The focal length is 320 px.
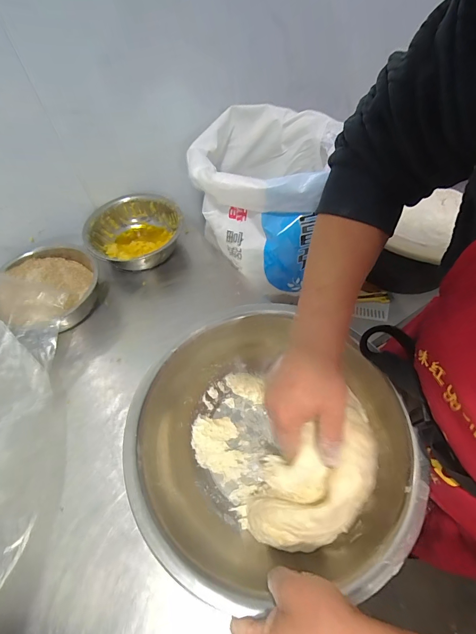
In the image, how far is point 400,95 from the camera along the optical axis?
0.26m

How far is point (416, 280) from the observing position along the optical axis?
1.00 metres

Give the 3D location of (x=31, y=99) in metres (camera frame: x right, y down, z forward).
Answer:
(-0.342, -0.361, 0.529)

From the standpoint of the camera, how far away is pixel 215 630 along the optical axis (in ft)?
1.22

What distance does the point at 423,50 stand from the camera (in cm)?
24.7

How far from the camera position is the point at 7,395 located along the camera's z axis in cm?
48.7

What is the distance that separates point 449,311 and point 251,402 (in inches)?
12.11

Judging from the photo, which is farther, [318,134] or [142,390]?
[318,134]

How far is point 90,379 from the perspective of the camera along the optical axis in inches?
21.42

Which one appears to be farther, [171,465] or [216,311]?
[216,311]

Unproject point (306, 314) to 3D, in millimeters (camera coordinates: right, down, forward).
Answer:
(71, -3, 332)

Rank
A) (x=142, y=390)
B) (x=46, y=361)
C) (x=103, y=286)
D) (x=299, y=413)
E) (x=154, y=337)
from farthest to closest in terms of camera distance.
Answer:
(x=103, y=286), (x=154, y=337), (x=46, y=361), (x=142, y=390), (x=299, y=413)

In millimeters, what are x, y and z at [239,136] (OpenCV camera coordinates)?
(4, -394, 696)

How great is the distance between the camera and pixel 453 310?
29.6cm

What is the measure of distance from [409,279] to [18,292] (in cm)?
102.1

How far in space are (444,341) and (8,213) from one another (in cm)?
75.1

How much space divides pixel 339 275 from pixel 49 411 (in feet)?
1.45

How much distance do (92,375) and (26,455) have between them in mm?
170

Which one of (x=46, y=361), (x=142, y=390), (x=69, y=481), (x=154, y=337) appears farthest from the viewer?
(x=154, y=337)

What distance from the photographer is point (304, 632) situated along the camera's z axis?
0.26 metres

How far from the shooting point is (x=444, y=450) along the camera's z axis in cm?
32.8

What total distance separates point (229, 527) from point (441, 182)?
17.97 inches

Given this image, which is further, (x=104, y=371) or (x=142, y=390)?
(x=104, y=371)
